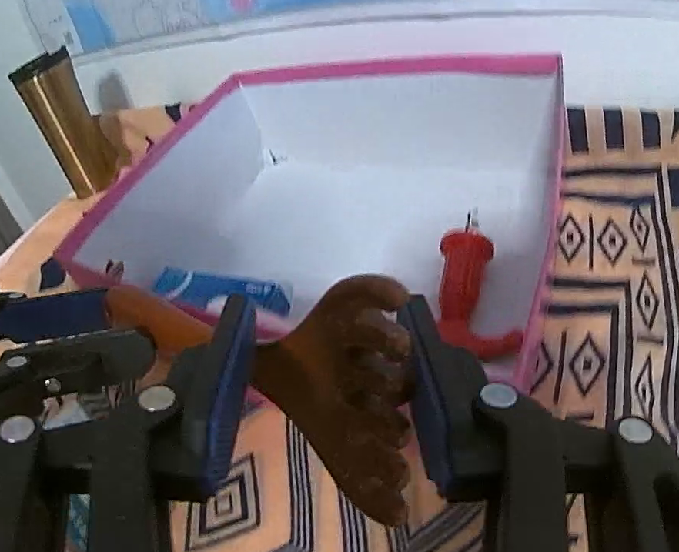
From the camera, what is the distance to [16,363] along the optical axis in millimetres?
117

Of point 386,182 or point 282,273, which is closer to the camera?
point 282,273

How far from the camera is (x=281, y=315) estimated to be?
0.327 metres

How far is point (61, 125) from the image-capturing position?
488 millimetres

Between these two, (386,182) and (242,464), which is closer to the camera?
(242,464)

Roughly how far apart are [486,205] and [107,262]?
0.288m

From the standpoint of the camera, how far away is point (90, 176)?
547 millimetres

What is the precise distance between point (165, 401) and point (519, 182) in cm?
33.5

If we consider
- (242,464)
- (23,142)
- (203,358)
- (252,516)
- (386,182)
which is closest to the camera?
(203,358)

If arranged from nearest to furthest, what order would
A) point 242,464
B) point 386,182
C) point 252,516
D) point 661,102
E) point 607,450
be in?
point 607,450
point 252,516
point 242,464
point 661,102
point 386,182

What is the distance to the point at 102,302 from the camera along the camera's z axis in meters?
0.181

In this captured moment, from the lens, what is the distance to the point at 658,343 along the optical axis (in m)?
0.231

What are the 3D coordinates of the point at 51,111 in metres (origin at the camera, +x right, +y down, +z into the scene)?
(-0.351, -0.186, 0.472)

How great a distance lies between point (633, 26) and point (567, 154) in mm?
113

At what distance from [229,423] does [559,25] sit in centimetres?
34.1

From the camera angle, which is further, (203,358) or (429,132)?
(429,132)

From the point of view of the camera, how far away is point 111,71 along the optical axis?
22.88 inches

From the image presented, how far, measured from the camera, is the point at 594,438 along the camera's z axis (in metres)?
0.073

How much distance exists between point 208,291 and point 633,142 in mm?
330

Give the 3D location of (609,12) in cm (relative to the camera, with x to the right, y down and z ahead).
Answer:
(19.7, -17.6, 25.9)

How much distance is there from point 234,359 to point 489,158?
1.049ft

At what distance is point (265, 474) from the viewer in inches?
10.05

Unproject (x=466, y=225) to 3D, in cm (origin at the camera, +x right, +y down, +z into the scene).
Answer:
(9.4, -3.6, 34.1)
